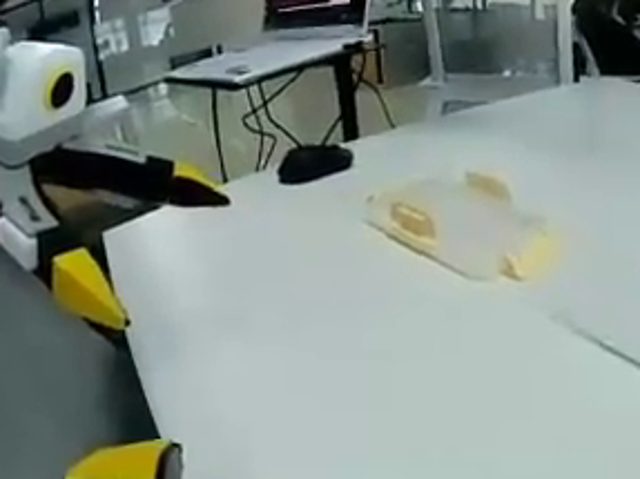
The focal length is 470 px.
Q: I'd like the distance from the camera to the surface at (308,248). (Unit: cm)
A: 43.8 cm
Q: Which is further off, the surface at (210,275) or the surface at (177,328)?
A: the surface at (210,275)
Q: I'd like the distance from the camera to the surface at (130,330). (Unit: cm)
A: 36.6 cm
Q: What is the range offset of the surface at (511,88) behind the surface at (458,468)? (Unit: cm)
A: 104.4 cm
